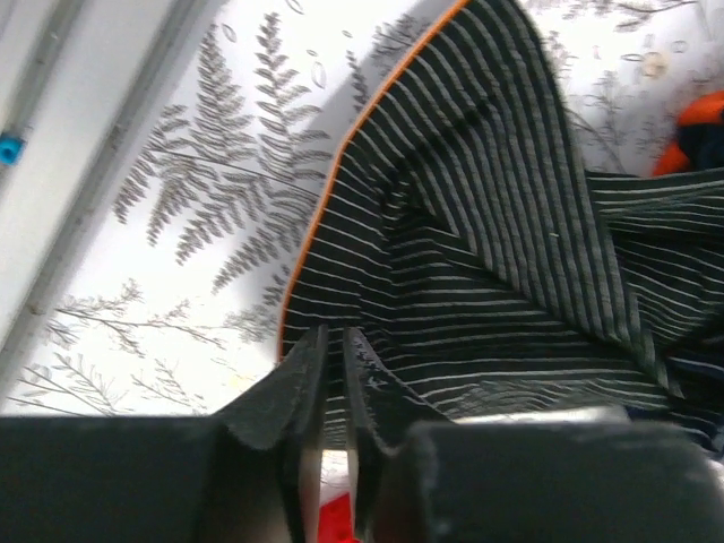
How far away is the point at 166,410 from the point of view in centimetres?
20.2

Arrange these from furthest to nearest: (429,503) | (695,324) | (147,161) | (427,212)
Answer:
(695,324), (427,212), (147,161), (429,503)

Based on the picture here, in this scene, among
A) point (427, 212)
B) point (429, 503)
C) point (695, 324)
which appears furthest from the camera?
point (695, 324)

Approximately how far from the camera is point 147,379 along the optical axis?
195 mm

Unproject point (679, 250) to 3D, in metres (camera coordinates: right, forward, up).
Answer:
(0.130, 0.204, 0.009)

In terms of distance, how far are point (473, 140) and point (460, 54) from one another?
29 millimetres

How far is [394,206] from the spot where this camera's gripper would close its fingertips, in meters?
0.059

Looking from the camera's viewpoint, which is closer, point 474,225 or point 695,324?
point 474,225

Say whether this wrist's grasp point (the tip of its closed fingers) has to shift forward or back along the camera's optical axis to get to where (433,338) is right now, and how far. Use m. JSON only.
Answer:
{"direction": "forward", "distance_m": 0.046}

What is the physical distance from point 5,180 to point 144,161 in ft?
0.160

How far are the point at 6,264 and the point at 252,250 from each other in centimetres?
8.8

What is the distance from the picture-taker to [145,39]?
0.153 m

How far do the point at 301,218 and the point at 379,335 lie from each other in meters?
0.054

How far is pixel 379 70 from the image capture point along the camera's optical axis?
172mm

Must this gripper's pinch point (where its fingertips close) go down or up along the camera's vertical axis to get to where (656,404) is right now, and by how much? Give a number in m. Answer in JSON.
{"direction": "down", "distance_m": 0.044}

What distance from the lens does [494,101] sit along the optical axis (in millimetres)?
172

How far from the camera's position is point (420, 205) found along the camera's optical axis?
0.185 m

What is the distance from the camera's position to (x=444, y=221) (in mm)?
186

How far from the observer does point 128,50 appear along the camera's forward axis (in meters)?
0.153

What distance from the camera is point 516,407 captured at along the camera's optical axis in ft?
0.700

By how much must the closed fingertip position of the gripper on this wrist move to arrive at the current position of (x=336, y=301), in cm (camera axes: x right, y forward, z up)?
(0.0, 3.2, 0.9)

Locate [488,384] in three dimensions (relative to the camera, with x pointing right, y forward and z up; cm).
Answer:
(5.1, 20.1, -4.6)

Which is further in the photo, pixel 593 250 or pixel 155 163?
pixel 593 250

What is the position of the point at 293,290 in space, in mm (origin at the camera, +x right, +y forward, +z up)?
(-25, 176, -7)

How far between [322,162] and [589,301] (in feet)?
0.402

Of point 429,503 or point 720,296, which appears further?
point 720,296

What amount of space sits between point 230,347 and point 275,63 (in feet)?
0.366
